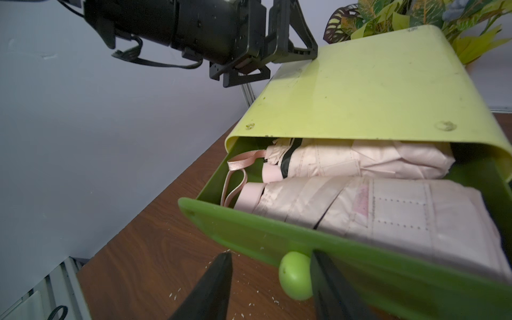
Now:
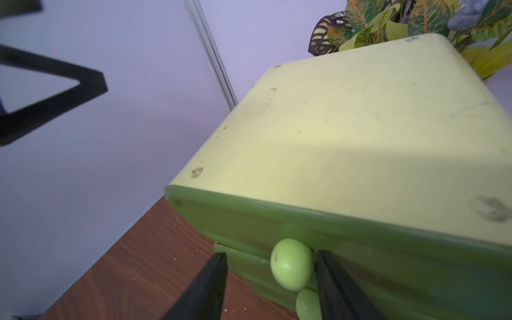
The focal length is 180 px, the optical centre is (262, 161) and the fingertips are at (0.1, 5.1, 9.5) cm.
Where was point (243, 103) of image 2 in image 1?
[275, 80]
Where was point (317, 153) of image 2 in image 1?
[340, 108]
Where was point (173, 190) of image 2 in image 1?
[233, 138]
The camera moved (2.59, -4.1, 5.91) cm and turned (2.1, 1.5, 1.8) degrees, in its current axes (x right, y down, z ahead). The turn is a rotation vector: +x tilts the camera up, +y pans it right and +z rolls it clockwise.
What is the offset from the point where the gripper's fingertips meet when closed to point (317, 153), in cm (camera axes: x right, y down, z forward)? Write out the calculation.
In image 1: (340, 108)
Lens distortion: small, but non-square pixels can throw off triangulation
Estimated depth ≈ 10.5 cm
Right of the camera = (x - centre x) * depth / focal length = (317 - 262) * 10.5 / 180 = 3.2 cm
Down from the camera = (y - centre y) * depth / focal length = (153 - 161) * 10.5 / 180 = -0.5 cm
Offset = (right, down, depth) - fingertips = (3.2, -0.5, 10.5) - (0.1, 5.1, 9.5) = (3.1, -5.6, 1.0) cm
If I closed now, would that point be between the fingertips? no
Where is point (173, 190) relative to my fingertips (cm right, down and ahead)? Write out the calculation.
In image 1: (233, 138)
Lens distortion: small
Corrected for the turn = (233, 138) rotated by (-2.1, -1.5, -1.8) degrees = (228, 146)
Shift in x = 228 - 173 = 55 px
Pixels from centre = 228 - 262 = -34 px
Depth = (focal length * move right - pixels from centre * move ahead) / shift = (180 * 2.59 - (-34) * 5.91) / 55 = (466.2 - (-200.94)) / 55 = 667.14 / 55 = 12.1 cm
Right of the camera ≈ -6.1 cm
Down from the camera ≈ 1.8 cm
Offset = (right, down, depth) - fingertips = (-6.1, 1.8, 12.1) - (0.1, 5.1, 9.5) = (-6.2, -3.3, 2.6) cm
If I closed now, would that point be between the fingertips? no
